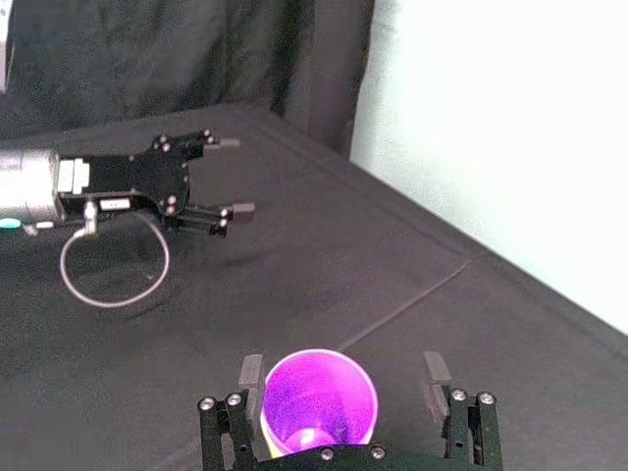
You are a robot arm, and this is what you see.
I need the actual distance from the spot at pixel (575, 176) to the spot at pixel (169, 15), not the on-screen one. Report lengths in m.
It's about 0.71 metres.
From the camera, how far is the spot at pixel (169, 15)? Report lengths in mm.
Roughly 633 millimetres.
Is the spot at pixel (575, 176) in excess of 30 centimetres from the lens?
yes
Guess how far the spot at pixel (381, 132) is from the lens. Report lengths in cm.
The camera is 94 centimetres from the spot at pixel (381, 132).
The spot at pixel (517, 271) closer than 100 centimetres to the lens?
yes
